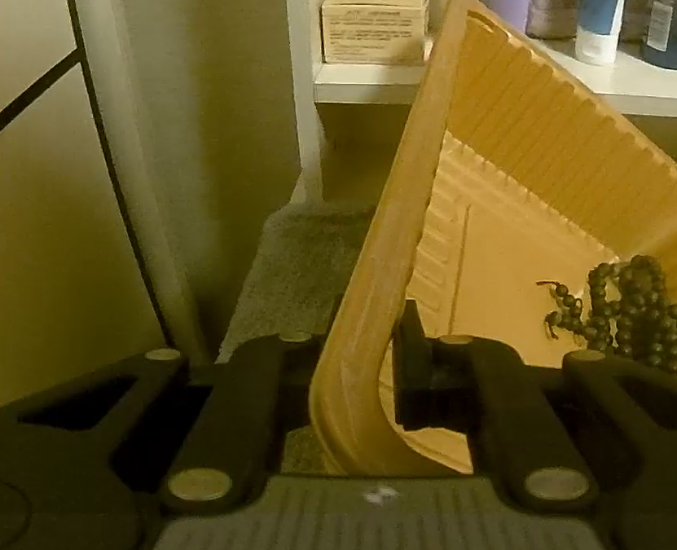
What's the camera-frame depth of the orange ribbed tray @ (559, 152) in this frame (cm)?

Close to 30.8 cm.

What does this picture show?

It shows a gripper grasping the rim of an orange-yellow plastic tray that has dark beads in it, in front of a white shelf.

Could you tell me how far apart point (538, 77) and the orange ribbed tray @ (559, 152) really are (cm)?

It comes to 4.6 cm.

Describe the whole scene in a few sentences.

A dark gripper holds the edge of a tilted orange-yellow plastic tray with ribbed sides, and a string of dark beads lies inside it. Behind it is a white shelf with a small box and some bottles or tubes on it. A grey-green fabric surface lies below the shelf, and a pale panel with dark lines is at the left.

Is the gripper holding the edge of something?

Yes, it is.

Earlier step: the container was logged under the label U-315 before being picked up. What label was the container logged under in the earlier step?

The container was logged under the label U-315.

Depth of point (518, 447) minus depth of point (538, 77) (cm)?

About -21.5 cm.

